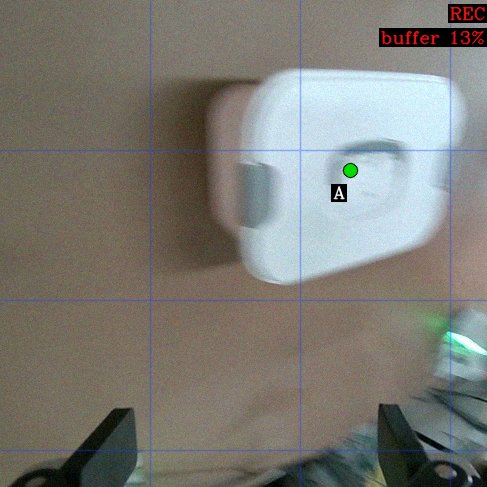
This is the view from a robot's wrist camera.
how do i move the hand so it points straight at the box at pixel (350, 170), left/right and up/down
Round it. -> Right 3 inches, up 5 inches
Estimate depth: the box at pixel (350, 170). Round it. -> 19 inches
